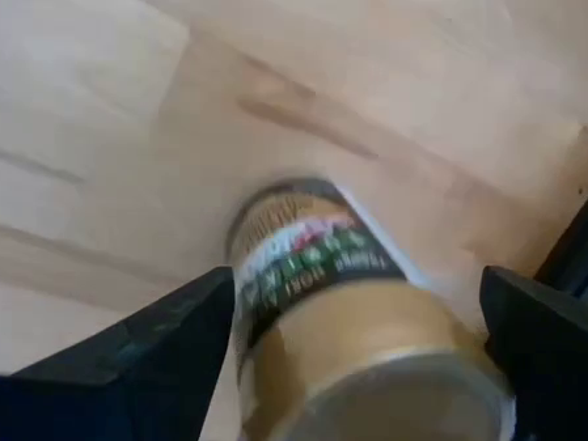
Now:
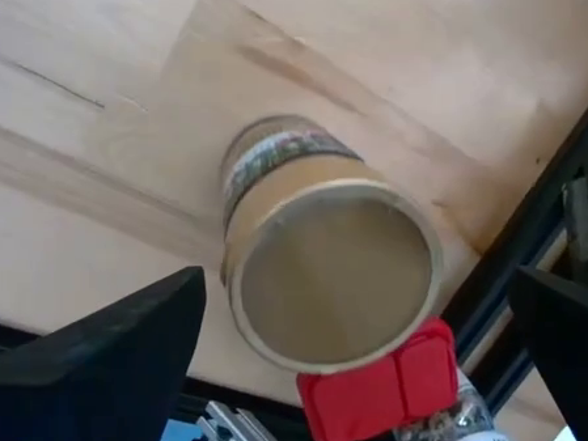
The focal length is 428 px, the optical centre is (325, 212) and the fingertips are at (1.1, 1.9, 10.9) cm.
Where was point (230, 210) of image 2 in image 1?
[246, 341]
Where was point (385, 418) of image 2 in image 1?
out of view
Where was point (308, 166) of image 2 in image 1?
[338, 316]
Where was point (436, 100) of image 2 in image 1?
[467, 138]
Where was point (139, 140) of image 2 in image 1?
[126, 213]
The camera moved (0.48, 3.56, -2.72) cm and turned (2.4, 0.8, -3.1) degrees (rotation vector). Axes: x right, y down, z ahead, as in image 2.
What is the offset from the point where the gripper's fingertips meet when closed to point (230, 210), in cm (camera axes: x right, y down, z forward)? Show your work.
In image 1: (246, 341)
Lens distortion: small
Corrected for the turn = (246, 341) rotated by (-2.4, -0.8, 3.1) degrees = (231, 356)
Parallax in y = 356 - 210 = 146 px
Pixels from centre = 356 - 212 = 144 px
Depth = (focal length * move down - pixels from centre * move ahead) / parallax = (428 * 3.56 - 144 * (-2.72)) / 146 = (1523.68 - (-391.68)) / 146 = 1915.36 / 146 = 13.1 cm
Right of the camera = (x - centre x) * depth / focal length = (230 - 325) * 13.1 / 428 = -2.9 cm
Down from the camera = (y - centre y) * depth / focal length = (210 - 212) * 13.1 / 428 = -0.1 cm
From the fingertips = (right, down, depth) - fingertips = (-2.9, -0.1, 13.1) - (1.1, 1.9, 10.9) = (-4.0, -2.0, 2.2) cm
Between the fingers? no
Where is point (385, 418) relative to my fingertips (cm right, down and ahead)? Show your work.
In image 1: out of view, so can't triangulate
Depth ~ 17.7 cm
Right of the camera = (x - centre x) * depth / focal length = (385 - 325) * 17.7 / 428 = 2.5 cm
Down from the camera = (y - centre y) * depth / focal length = (418 - 212) * 17.7 / 428 = 8.5 cm
From the fingertips = (right, down, depth) - fingertips = (2.5, 8.5, 17.7) - (1.1, 1.9, 10.9) = (1.4, 6.6, 6.8) cm
Between the fingers? no
